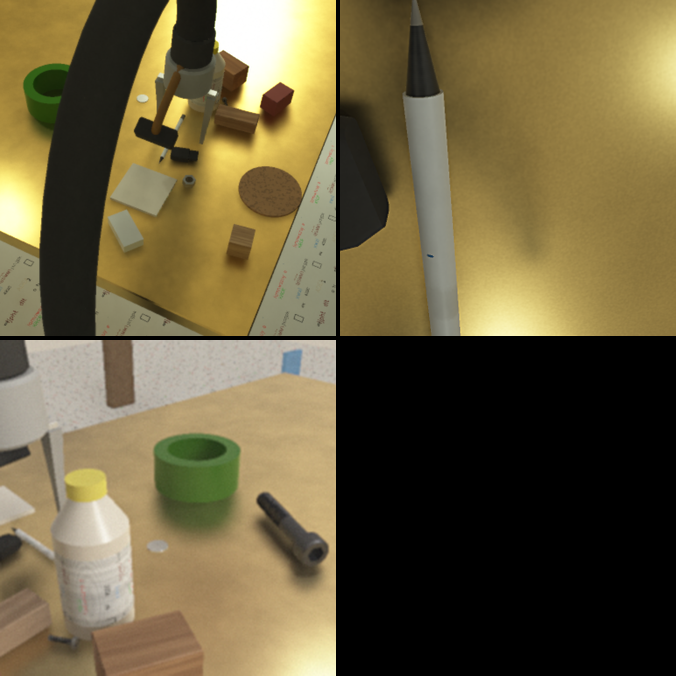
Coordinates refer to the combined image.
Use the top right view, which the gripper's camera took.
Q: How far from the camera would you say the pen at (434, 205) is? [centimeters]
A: That's 7.4 centimeters.
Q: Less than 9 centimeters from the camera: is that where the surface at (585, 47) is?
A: yes
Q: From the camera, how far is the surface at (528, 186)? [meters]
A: That's 0.084 meters.
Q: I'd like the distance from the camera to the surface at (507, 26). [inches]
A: Somewhere near 2.7 inches.
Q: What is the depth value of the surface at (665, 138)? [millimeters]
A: Maybe 84 millimeters.
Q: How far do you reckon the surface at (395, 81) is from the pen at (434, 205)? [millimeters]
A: They're about 25 millimeters apart.
